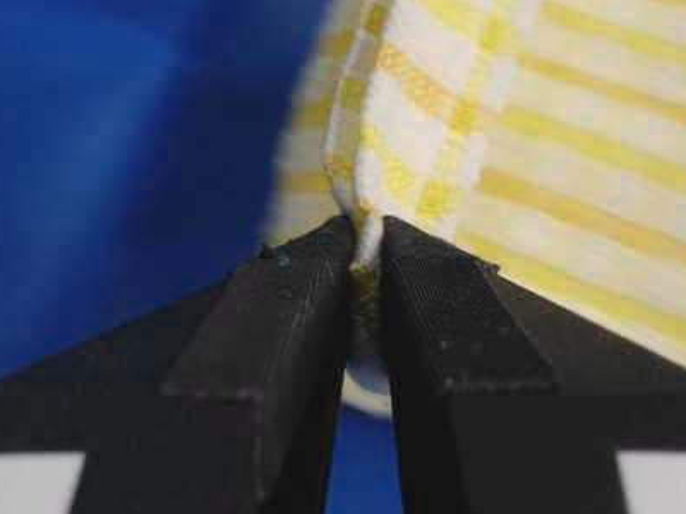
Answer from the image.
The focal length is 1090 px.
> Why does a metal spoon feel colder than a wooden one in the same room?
Metal conducts heat away from your hand faster than wood does.
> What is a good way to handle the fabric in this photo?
Keep a firm pinch on the folded edge and move it slowly so it doesn't slip or snag.
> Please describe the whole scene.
Two black gripper fingers are closed on a folded edge of light fabric with yellow stripes. Behind it is a deep blue background, and much of the view is blurry.
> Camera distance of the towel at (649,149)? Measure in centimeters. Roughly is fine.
20
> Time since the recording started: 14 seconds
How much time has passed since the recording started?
14 seconds
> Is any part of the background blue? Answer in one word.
Yes
